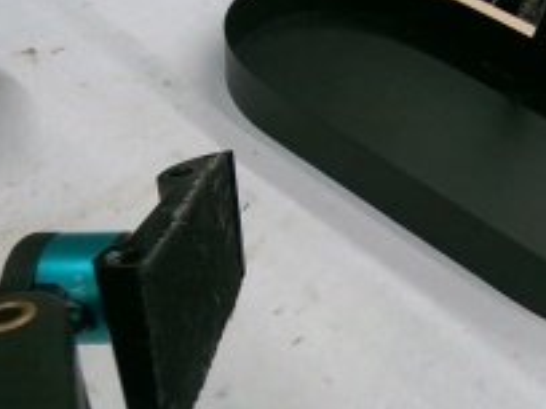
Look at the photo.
how much behind the spot at (103, 380) is the spot at (127, 180)
In cm, please. No need to be exact. Format: JSON Answer: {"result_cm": 7}
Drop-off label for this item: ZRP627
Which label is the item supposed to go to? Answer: ZRP627
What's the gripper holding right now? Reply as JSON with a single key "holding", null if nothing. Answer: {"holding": null}
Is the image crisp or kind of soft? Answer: Soft, slightly blurry
From where this photo was taken, how far away is the spot at (378, 102) in cm? No need to be exact. Format: JSON Answer: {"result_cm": 32}
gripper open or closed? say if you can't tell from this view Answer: Can't tell, only one finger clearly visible
The black tray @ (448, 129) — depth in cm? No need to be exact. Format: JSON Answer: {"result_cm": 31}
Give me the depth of the spot at (469, 180). In cm, please. No need to be exact. Format: JSON Answer: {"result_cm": 28}
